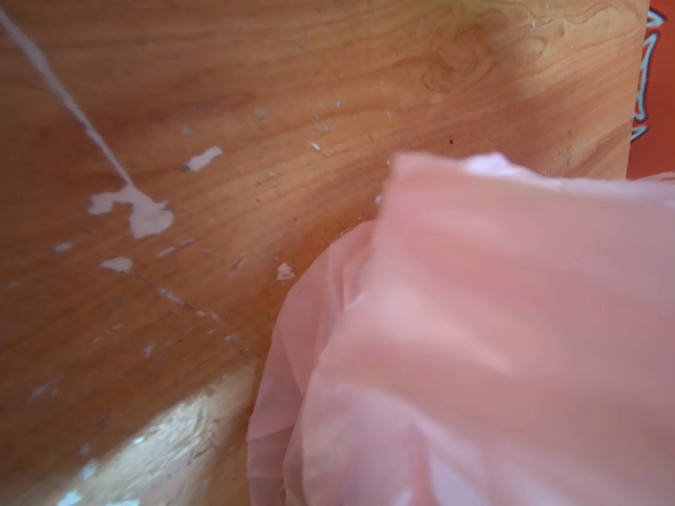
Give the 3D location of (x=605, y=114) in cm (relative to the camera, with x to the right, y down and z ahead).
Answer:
(30.0, -14.5, 28.5)

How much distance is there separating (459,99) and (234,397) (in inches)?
6.47

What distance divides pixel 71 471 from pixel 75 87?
0.092 m

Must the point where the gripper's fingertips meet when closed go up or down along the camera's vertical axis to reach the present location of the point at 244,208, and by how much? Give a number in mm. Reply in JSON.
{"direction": "up", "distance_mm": 62}

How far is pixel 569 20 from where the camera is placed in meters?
0.197

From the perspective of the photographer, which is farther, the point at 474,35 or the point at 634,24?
the point at 634,24

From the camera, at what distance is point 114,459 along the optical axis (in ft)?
0.294

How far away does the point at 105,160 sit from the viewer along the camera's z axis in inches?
2.97

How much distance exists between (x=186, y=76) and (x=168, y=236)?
0.136 ft

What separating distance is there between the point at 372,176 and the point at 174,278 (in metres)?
0.081

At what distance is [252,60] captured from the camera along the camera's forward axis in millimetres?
88

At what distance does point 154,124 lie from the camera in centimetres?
7.9

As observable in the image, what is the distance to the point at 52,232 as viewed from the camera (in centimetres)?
7.3

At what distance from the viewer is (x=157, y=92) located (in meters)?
0.078

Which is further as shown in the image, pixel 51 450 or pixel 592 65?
pixel 592 65

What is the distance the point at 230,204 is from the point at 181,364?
0.049 metres

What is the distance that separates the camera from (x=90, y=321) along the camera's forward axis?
0.080 meters

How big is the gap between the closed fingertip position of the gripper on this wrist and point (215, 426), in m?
0.052

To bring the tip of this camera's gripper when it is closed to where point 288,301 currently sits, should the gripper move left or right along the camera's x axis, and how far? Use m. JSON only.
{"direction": "left", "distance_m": 0.027}

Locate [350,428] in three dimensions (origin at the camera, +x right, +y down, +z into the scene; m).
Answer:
(0.004, 0.046, 0.080)

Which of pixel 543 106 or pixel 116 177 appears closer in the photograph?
pixel 116 177

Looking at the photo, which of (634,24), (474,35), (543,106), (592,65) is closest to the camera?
(474,35)

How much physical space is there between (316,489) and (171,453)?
6.2cm

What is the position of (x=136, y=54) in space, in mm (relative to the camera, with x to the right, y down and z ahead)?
(-49, -46, 74)

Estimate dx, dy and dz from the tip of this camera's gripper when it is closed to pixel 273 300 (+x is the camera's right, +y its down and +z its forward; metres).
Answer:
(-0.032, -0.032, 0.011)

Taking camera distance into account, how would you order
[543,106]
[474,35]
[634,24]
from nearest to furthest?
[474,35] → [543,106] → [634,24]

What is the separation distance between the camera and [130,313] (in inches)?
3.33
